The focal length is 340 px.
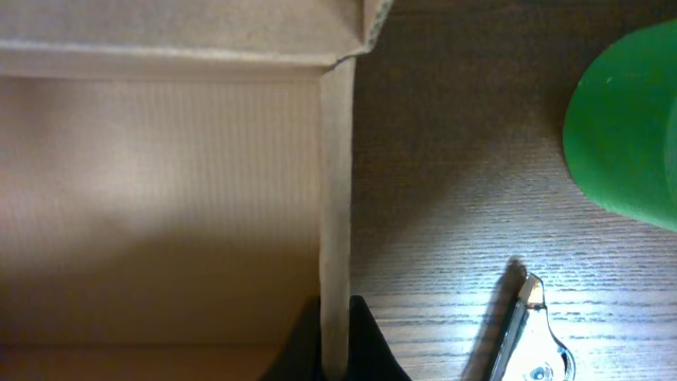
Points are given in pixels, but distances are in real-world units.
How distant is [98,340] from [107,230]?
0.188ft

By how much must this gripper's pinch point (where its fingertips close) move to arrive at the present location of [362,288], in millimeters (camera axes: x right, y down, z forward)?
(12, 15, 76)

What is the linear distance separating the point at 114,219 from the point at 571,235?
0.22 metres

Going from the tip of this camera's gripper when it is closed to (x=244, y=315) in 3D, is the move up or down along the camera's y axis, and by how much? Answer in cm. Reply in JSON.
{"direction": "down", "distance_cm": 2.6}

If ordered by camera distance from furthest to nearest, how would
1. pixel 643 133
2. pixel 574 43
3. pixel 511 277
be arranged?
pixel 511 277 > pixel 574 43 > pixel 643 133

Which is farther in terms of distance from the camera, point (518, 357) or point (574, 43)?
point (518, 357)

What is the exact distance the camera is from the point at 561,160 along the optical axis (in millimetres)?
162

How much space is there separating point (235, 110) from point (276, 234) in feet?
0.19

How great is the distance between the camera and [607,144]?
13.4cm

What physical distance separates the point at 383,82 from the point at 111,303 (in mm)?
165

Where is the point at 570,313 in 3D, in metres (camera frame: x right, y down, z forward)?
(0.121, 0.064, 0.178)

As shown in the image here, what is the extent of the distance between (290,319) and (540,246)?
128mm

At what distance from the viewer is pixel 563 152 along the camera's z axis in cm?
16.1

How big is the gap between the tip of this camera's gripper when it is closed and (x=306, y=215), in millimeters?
68

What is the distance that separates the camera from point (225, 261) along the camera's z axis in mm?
161

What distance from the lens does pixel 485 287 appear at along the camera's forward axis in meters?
0.17

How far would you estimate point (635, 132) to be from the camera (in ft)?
0.40

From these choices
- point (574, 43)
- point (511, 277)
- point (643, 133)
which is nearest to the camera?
point (643, 133)

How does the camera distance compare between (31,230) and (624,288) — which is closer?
(31,230)

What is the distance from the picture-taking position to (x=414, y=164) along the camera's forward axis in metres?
0.16

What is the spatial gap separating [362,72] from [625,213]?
13.2 cm

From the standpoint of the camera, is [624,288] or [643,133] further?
[624,288]

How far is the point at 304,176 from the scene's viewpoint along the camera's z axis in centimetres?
15.4

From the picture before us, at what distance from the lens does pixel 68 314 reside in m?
0.16

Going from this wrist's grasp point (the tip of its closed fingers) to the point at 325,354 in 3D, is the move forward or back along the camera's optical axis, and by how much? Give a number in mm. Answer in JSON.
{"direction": "back", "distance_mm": 21}

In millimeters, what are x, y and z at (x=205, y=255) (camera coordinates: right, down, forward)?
(-63, 30, 160)

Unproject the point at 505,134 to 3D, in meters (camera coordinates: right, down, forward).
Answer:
(0.077, -0.026, 0.159)
